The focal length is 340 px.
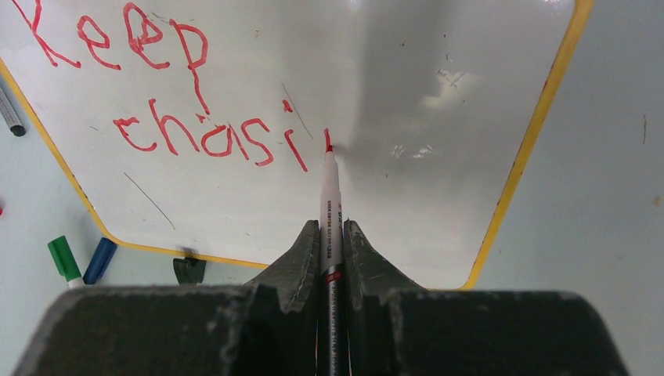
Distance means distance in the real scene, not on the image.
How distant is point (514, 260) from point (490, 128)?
150mm

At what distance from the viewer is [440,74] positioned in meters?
0.152

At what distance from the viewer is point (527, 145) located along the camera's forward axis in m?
0.164

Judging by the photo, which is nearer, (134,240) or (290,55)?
(290,55)

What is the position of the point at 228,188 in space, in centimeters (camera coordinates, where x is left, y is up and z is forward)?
(7.0, 0.1, 22.1)

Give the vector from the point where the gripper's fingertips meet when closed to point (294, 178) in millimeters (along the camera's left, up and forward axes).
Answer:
(24, 24, 56)

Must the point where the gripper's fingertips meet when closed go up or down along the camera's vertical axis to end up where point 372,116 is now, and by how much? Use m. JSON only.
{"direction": "up", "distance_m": 0.054}

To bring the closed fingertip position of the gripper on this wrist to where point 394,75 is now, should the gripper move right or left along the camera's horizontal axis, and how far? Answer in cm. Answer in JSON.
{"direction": "right", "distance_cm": 2.8}

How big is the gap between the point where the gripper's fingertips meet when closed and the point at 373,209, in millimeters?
64

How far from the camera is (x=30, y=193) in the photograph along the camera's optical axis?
1.092 ft

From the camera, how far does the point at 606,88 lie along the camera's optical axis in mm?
281

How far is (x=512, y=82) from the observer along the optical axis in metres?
0.148

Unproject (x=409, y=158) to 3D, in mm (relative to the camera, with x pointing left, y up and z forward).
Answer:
(-40, 17, 182)

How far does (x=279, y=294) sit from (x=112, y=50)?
0.577 ft

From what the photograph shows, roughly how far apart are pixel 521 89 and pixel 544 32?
0.078ft

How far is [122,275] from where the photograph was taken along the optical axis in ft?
0.996

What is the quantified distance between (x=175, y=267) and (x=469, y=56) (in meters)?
0.249

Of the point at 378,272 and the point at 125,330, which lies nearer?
the point at 125,330

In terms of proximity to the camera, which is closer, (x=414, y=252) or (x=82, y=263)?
(x=414, y=252)

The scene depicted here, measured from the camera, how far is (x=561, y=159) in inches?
10.83

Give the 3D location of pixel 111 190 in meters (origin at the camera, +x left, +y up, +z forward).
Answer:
(0.163, -0.001, 0.244)

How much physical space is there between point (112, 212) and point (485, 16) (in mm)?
280

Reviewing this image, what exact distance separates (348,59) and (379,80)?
0.017m

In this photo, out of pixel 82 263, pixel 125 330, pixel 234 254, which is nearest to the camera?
pixel 125 330

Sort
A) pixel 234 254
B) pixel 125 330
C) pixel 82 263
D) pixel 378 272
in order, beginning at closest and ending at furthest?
1. pixel 125 330
2. pixel 378 272
3. pixel 234 254
4. pixel 82 263

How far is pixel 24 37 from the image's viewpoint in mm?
180

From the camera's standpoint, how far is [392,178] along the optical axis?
0.627 feet
